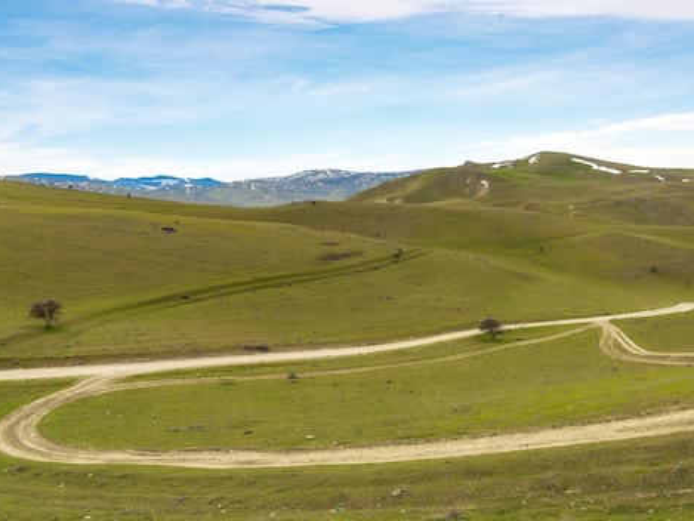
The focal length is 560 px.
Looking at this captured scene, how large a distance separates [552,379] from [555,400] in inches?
578

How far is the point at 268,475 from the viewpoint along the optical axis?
27483mm

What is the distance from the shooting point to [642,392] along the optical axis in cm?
3294

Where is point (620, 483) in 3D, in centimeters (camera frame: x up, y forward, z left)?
(-848, 2107, -1042)

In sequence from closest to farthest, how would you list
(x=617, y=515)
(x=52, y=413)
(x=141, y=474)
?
(x=617, y=515) → (x=141, y=474) → (x=52, y=413)

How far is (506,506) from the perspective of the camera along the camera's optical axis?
21.0 meters

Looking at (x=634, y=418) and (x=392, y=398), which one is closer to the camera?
(x=634, y=418)

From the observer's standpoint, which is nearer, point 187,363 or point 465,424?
point 465,424

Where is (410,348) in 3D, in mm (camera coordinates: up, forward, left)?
(-11046, 70093, -7989)

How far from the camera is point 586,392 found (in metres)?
37.2

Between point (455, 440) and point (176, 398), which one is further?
point (176, 398)

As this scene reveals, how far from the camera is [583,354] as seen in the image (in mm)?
62391

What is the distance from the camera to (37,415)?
144 feet

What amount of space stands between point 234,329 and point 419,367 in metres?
28.6

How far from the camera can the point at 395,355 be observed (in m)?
65.9

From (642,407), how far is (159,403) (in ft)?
118

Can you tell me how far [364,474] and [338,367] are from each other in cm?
3451

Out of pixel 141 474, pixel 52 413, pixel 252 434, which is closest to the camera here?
pixel 141 474

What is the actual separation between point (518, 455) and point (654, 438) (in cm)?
592

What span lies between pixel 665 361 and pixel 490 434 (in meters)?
29.9

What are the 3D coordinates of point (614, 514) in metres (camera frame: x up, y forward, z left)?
(-8.77, 19.13, -9.25)

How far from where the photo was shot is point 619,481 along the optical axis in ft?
69.5

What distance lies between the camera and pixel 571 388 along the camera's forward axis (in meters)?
41.1
